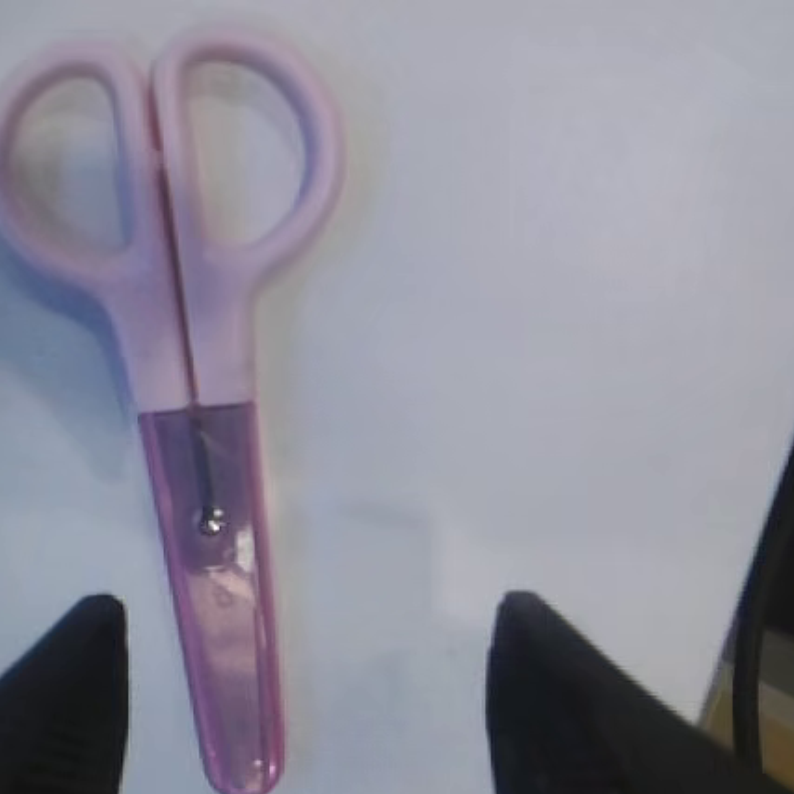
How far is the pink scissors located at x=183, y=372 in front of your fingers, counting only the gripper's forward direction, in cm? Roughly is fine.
Ignoring sideways offset, the pink scissors located at x=183, y=372 is ahead of the fingertips along the tool axis by 4 cm.
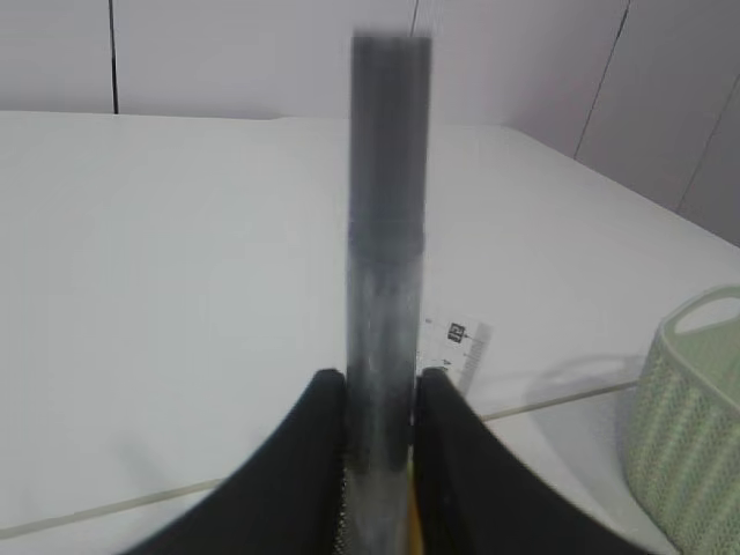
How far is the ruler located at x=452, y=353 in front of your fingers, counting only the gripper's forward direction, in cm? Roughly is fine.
Ignoring sideways offset, the ruler located at x=452, y=353 is ahead of the fingertips along the tool axis by 4 cm.
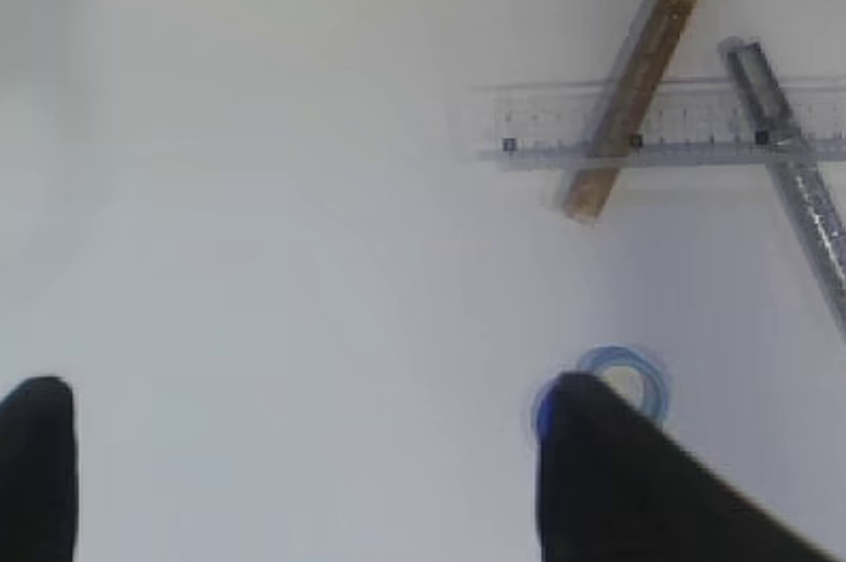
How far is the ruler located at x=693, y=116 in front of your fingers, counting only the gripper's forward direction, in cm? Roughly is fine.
Ignoring sideways offset, the ruler located at x=693, y=116 is ahead of the fingertips along the tool axis by 31 cm.
